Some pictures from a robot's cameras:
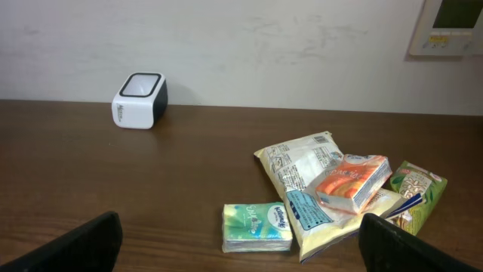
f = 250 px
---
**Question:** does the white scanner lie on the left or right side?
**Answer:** Left.

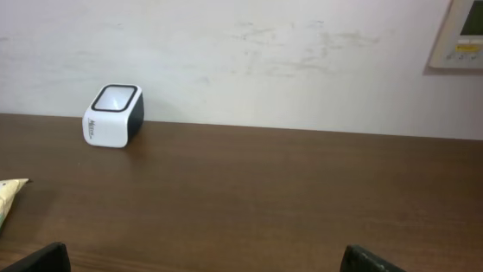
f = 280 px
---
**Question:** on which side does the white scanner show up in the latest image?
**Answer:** Left.

